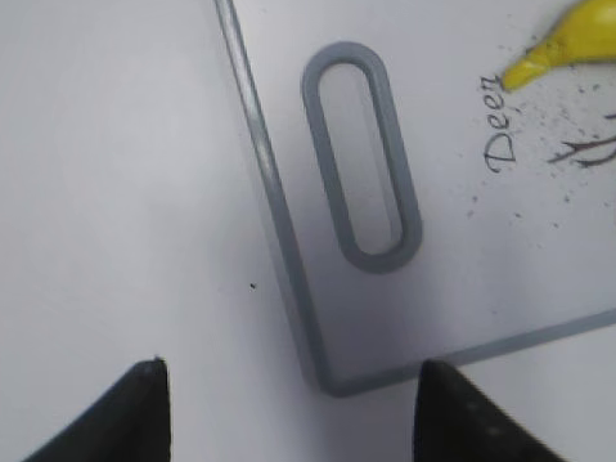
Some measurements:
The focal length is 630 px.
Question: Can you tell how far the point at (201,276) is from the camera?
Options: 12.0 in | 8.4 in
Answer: 12.0 in

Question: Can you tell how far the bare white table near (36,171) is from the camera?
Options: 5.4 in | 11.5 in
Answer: 11.5 in

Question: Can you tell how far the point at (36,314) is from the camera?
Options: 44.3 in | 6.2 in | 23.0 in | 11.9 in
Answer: 11.9 in

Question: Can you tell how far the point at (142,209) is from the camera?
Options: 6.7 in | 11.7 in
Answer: 11.7 in

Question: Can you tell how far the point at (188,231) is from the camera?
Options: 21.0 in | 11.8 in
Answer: 11.8 in

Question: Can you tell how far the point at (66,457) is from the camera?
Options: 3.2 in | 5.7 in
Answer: 3.2 in

